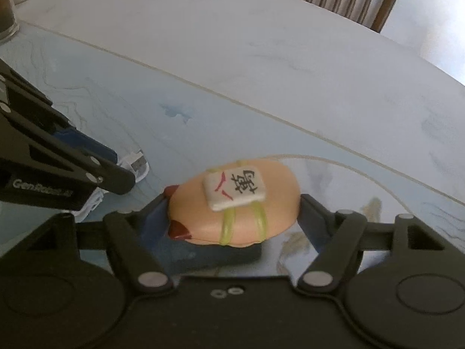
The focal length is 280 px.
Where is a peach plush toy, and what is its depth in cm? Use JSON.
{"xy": [243, 203], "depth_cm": 12.5}
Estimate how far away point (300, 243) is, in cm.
19.2
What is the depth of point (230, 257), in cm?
17.9
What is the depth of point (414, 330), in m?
0.034
